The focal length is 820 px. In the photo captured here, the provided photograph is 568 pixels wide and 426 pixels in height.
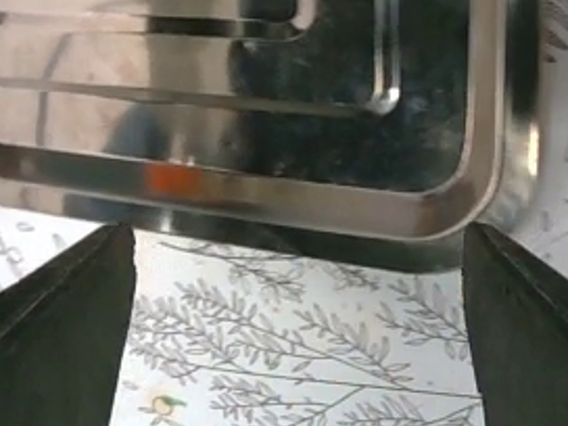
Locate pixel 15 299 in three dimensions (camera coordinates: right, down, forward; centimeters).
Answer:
(-3.4, 1.1, 10.8)

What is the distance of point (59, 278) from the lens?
0.378 feet

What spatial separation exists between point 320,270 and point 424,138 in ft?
0.192

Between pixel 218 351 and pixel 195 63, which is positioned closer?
pixel 195 63

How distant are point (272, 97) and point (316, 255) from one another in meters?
0.049

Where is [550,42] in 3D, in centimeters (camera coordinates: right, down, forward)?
(6.7, -4.3, 20.1)

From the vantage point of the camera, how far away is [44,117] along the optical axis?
0.282 metres

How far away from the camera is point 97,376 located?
0.129m

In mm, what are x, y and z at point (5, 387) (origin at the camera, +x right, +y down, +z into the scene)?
(-29, 18, 89)

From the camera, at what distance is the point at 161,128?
0.860ft

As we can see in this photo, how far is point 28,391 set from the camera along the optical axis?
0.317ft

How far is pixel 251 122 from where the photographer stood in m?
0.247

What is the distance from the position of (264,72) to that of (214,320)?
0.093 m

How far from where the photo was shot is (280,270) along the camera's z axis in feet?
0.873

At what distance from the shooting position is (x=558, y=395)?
3.73 inches

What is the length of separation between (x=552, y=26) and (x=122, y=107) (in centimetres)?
13.7

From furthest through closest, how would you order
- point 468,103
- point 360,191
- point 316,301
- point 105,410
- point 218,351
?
point 218,351 → point 316,301 → point 360,191 → point 468,103 → point 105,410

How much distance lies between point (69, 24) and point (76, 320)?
17.0cm

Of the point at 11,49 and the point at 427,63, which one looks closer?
the point at 427,63

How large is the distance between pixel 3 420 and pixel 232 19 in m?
0.167

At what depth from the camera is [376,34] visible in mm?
218

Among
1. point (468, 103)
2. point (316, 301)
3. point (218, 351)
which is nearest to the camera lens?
point (468, 103)

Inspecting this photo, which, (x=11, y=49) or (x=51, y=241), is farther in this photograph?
(x=51, y=241)
